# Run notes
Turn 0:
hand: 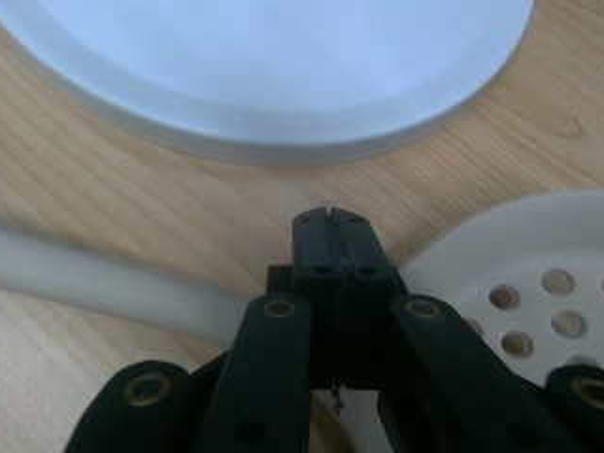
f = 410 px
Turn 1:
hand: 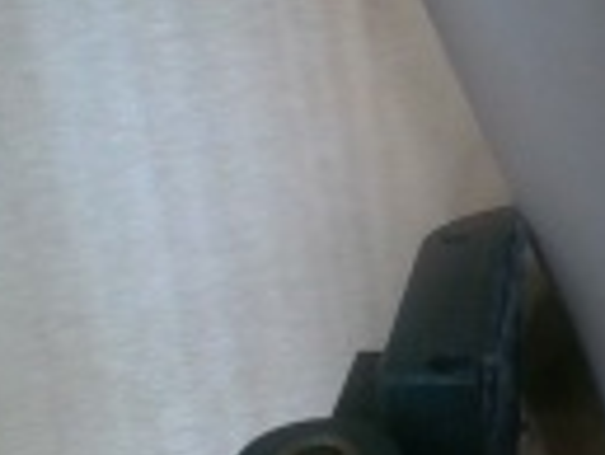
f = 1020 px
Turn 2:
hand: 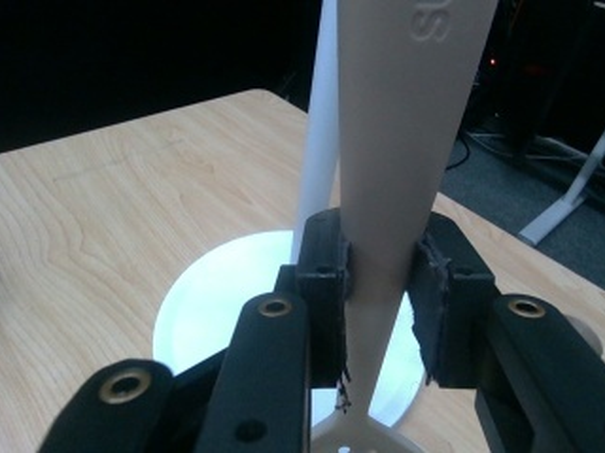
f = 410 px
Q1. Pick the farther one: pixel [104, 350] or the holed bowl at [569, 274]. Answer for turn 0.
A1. holed bowl at [569, 274]

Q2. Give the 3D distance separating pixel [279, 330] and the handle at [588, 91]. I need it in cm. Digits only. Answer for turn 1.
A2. 4.8

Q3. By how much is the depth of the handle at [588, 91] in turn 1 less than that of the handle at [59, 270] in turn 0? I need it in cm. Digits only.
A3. 2.5

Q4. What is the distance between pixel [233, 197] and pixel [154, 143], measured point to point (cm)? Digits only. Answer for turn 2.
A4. 14.6

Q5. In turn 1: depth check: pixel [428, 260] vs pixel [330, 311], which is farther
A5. pixel [330, 311]

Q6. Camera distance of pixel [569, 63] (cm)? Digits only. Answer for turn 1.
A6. 8.2

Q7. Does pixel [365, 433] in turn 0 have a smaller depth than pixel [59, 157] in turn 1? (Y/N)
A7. Y.

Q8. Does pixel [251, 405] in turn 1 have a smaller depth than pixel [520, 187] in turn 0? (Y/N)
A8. Y.

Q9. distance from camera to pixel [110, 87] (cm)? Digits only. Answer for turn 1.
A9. 12.5

